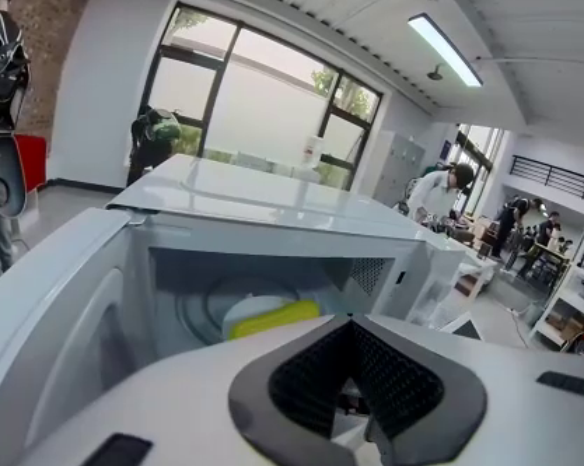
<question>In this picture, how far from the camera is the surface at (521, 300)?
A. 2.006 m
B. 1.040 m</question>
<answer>A</answer>
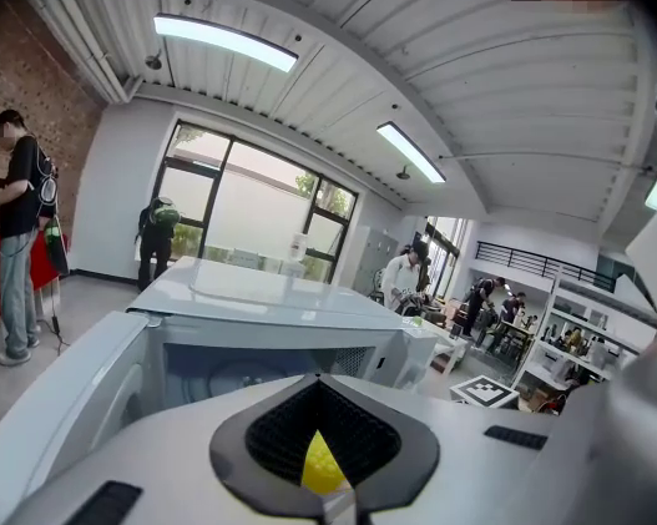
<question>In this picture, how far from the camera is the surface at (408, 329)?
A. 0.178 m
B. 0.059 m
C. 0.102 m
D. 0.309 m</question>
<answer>D</answer>
